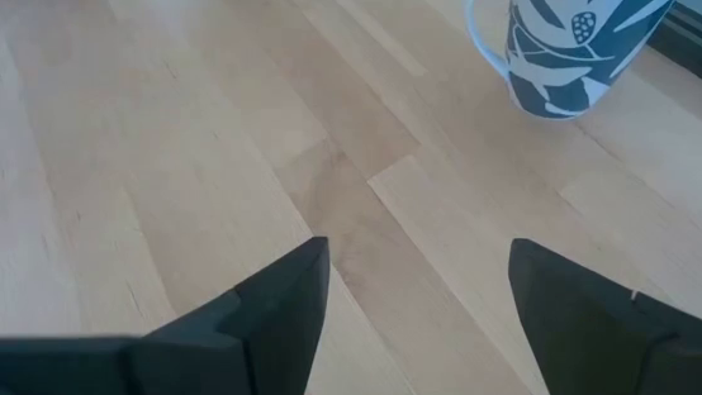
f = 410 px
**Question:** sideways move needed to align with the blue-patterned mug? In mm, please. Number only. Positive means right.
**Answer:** 90

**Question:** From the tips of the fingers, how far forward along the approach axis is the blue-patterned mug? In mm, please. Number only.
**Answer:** 125

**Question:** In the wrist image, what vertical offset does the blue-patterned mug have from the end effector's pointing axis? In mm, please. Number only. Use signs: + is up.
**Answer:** 70

